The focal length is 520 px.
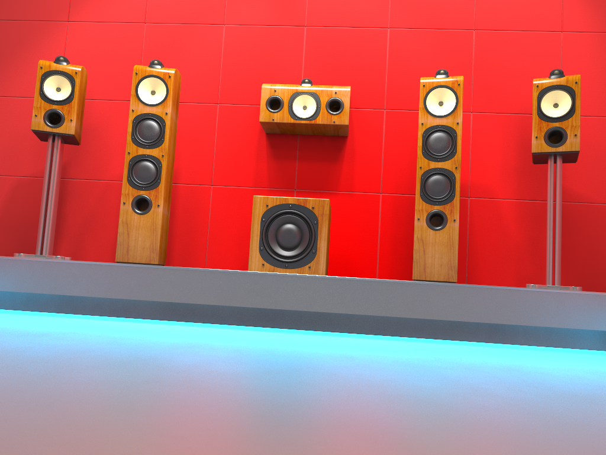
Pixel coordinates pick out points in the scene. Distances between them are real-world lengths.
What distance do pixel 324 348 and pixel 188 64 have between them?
2127 millimetres

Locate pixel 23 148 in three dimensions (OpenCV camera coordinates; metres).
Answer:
(-1.73, -0.49, 3.24)

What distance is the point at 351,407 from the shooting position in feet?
3.25

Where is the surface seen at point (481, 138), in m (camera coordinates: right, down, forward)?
(1.03, -0.51, 3.03)

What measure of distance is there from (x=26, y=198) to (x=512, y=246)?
114 inches

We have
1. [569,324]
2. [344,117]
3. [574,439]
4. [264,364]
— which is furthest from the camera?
[344,117]

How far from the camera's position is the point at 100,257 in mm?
3131

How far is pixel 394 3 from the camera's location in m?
3.15

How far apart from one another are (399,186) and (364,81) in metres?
0.66

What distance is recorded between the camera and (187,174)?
124 inches

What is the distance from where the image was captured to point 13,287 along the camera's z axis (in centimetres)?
233

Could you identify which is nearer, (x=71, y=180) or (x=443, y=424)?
(x=443, y=424)

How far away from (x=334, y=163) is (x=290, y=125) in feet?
1.14

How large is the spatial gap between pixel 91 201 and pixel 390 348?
211cm

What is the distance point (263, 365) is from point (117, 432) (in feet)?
2.16

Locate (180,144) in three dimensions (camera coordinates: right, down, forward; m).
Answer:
(-0.74, -0.50, 3.16)

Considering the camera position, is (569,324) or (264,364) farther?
(569,324)

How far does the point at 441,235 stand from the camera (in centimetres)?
246

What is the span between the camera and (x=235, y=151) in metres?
3.13

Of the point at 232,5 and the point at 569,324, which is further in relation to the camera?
the point at 232,5

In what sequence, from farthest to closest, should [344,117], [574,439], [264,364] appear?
[344,117], [264,364], [574,439]

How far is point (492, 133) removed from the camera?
3.02 meters

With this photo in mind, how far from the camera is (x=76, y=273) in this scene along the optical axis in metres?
2.31
